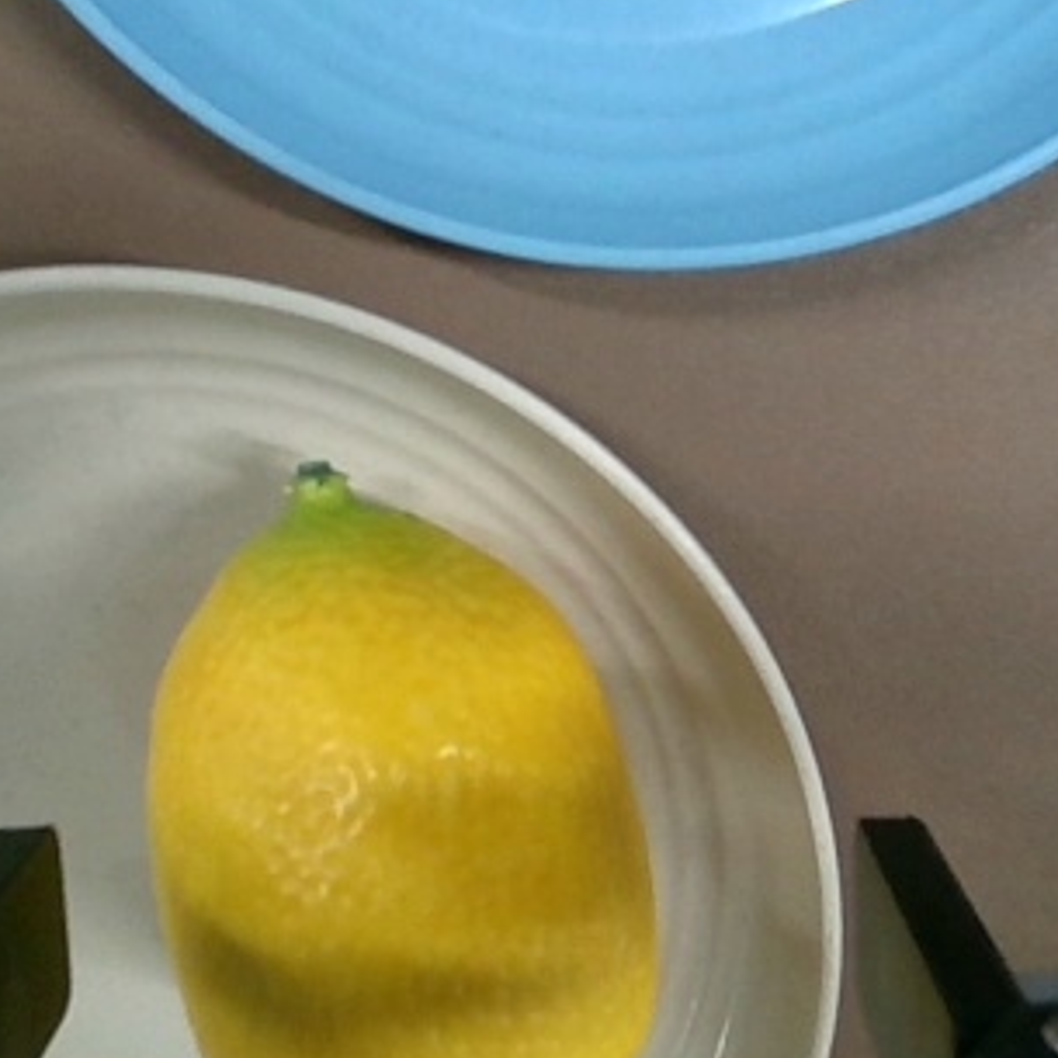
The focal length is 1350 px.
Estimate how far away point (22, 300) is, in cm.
16.9
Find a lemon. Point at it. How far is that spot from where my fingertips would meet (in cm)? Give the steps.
Where the fingertips would meet: pixel (464, 841), depth ≈ 16.4 cm
Lemon: pixel (400, 844), depth ≈ 14.6 cm
Ahead = object depth - fingertip depth = 14.6 - 16.4 = -1.8 cm
Right of the fingertips ≈ -0.6 cm
Down from the fingertips ≈ -0.6 cm
Distance = √(ahead² + right² + down²) = √((-1.8)² + (-0.6)² + (-0.6)²) = 2.0 cm
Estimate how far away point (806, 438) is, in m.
0.20
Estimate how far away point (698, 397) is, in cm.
19.9
